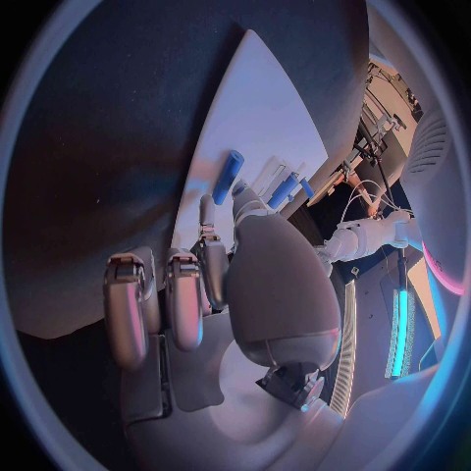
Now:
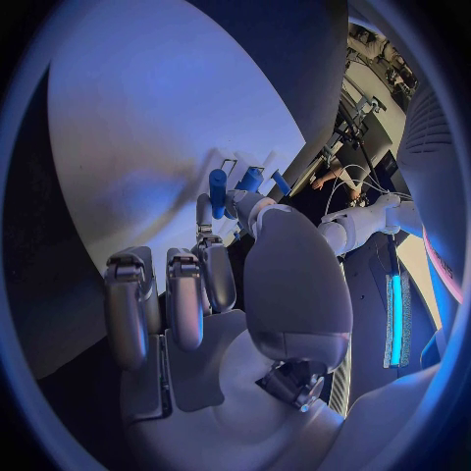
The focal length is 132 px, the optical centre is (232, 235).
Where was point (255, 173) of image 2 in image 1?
[294, 177]
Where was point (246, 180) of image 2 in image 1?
[288, 181]
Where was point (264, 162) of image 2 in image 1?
[298, 169]
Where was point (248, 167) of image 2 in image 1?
[291, 171]
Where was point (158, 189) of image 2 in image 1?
[237, 174]
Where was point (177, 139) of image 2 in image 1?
[257, 145]
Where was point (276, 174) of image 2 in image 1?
[303, 180]
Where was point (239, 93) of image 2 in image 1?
[293, 123]
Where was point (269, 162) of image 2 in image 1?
[301, 170]
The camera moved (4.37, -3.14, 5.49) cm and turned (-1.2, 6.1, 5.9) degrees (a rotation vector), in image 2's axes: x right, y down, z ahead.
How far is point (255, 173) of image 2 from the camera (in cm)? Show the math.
Match in image 1: (294, 177)
Lens distortion: too large to triangulate
Depth by eye: about 14.3 cm
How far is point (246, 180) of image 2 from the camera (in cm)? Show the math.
Match in image 1: (288, 181)
Lens distortion: too large to triangulate
Depth by eye: about 13.9 cm
